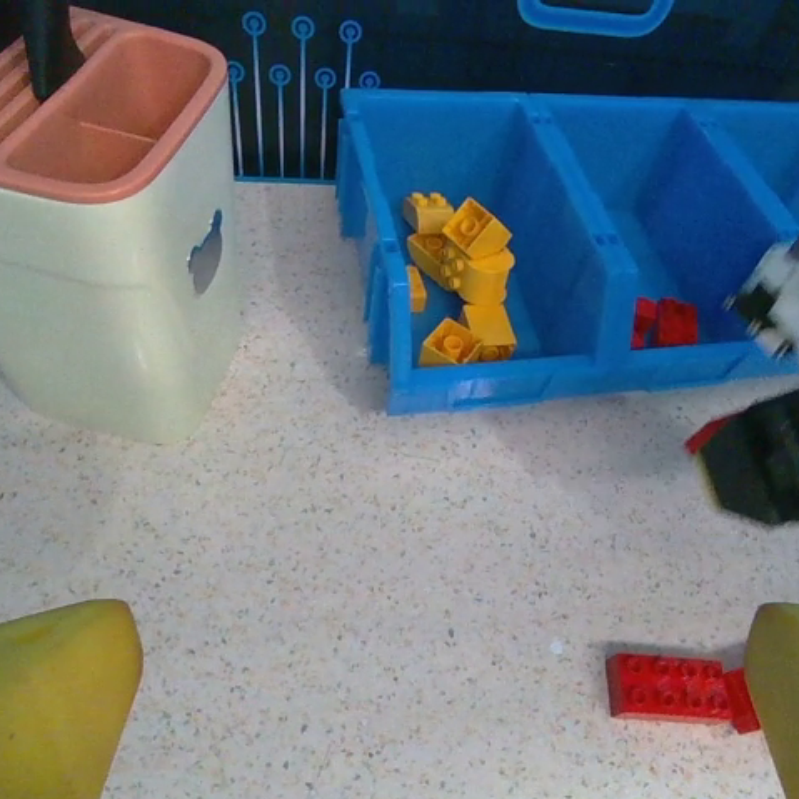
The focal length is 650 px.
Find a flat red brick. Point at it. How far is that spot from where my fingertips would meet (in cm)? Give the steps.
Where the fingertips would meet: at (439, 637), depth ~ 9.3 cm
Flat red brick: at (668, 686), depth ~ 36.2 cm
Ahead = object depth - fingertip depth = 36.2 - 9.3 = 26.9 cm
Right of the fingertips ~ 13.2 cm
Down from the fingertips ~ 12.7 cm
Straight-line distance = sqrt(ahead**2 + right**2 + down**2) = sqrt(26.9**2 + 13.2**2 + 12.7**2) = 32.5 cm
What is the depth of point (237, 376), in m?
0.457
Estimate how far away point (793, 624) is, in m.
0.082
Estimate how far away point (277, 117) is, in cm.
56.3
